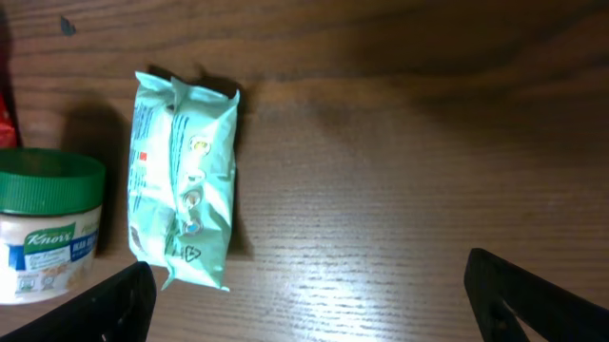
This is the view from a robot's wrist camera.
State the distance between the gripper fingertips and the mint wipes pack. -> 11.2 cm
